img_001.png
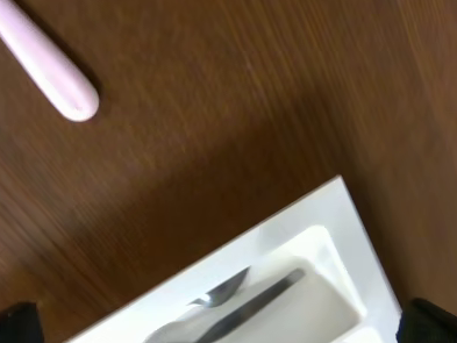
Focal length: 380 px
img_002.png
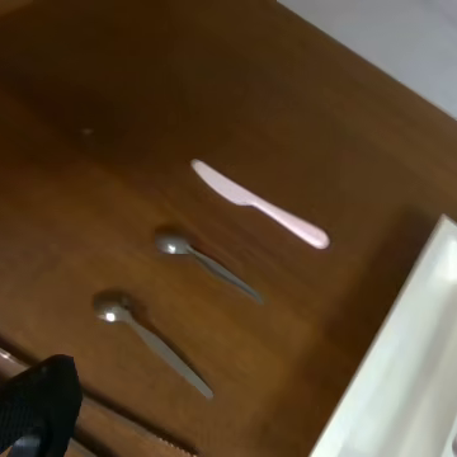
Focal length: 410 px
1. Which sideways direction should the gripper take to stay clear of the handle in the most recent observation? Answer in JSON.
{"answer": "left"}
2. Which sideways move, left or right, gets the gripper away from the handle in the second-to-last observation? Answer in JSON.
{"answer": "right"}
